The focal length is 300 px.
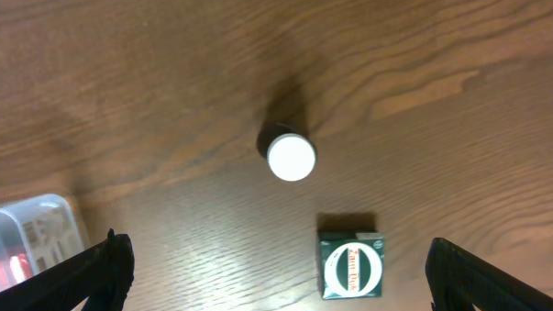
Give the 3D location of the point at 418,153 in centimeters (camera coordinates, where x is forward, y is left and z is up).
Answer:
(30.7, -14.8, 0.2)

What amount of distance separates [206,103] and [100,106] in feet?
0.35

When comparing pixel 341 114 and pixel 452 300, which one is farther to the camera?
pixel 341 114

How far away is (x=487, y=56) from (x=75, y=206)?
1.471 feet

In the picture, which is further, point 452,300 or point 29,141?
point 29,141

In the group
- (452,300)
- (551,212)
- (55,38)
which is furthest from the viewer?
(551,212)

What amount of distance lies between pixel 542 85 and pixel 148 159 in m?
0.41

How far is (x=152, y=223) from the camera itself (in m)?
0.31

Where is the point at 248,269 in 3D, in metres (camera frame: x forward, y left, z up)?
(0.319, 0.029, -0.121)

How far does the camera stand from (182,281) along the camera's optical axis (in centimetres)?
31.9

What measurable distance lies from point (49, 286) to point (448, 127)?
1.099ft

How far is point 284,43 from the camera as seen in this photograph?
29.1 centimetres

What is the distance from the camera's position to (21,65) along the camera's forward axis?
0.29 meters

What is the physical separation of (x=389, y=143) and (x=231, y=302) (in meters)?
0.24

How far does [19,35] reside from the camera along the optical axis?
0.28 m

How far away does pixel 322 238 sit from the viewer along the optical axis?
29.8 cm

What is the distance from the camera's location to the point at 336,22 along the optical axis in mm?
289

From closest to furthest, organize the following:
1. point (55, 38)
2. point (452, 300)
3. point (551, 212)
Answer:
point (452, 300) < point (55, 38) < point (551, 212)

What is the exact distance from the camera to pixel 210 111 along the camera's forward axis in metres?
0.30

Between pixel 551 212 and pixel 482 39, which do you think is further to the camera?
pixel 551 212

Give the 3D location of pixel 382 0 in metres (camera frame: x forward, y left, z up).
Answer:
(0.287, -0.104, 0.152)

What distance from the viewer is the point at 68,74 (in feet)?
0.95

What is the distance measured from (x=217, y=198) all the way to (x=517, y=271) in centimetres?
33.8
